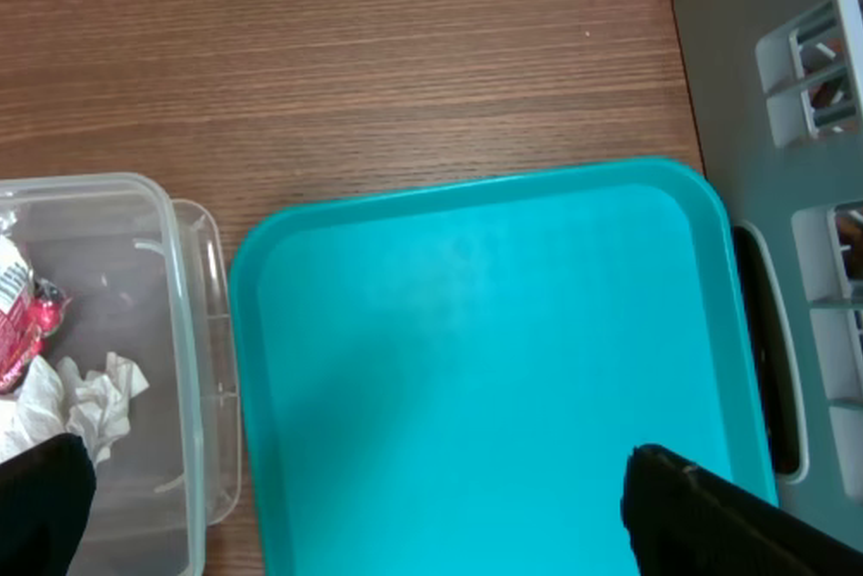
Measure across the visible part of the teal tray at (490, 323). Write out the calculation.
Actual size ≈ 30.3 cm
Opposite edges: (244, 419), (750, 351)
Size in pixels = √((750 − 244)² + (419 − 351)²) = 511 px
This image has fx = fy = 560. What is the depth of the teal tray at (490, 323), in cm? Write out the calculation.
Distance = focal length × actual size ÷ size in pixels = 560 × 30.3 ÷ 511 = 33.2 cm
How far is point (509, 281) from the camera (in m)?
0.344
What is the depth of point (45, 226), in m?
0.318
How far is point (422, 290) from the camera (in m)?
0.342
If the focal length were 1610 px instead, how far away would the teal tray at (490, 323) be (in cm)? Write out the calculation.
Distance = focal length × actual size ÷ size in pixels = 1610 × 30.3 ÷ 511 = 95.5 cm
